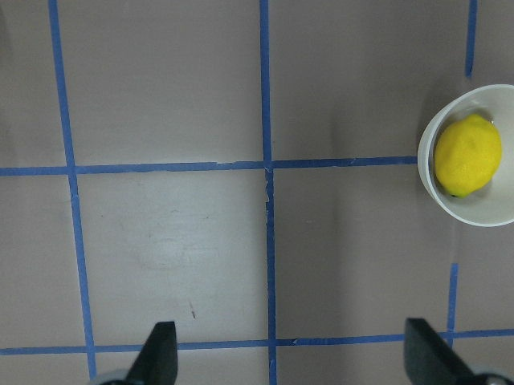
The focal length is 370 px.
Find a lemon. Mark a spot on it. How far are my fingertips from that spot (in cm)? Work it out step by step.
Where the fingertips would meet: at (288, 327), depth ≈ 16.0 cm
Lemon: at (466, 156), depth ≈ 40.7 cm
Ahead = object depth − fingertip depth = 40.7 − 16.0 = 24.7 cm
Right of the fingertips ≈ 21.4 cm
Down from the fingertips ≈ -9.9 cm
Distance = √(ahead² + right² + down²) = √(24.7² + 21.4² + (-9.9)²) = 34.1 cm
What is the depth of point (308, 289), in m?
0.486
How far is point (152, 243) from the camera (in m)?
0.471
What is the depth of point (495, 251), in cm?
48.6
